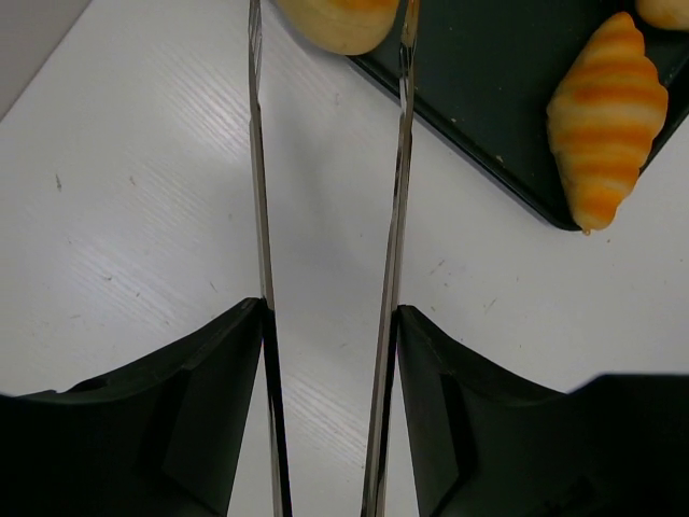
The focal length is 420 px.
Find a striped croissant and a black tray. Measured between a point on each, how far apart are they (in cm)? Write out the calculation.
Striped croissant: at (608, 105), depth ≈ 28.6 cm
Black tray: at (493, 58), depth ≈ 31.2 cm
Gap across the image ≈ 8.2 cm
Depth gap = 31.2 - 28.6 = 2.6 cm
Straight-line distance = √(gap across the image² + depth gap²) = √(8.2² + 2.6²) = 8.6 cm
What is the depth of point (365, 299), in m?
0.351
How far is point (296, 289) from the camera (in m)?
0.338
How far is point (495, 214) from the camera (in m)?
0.348
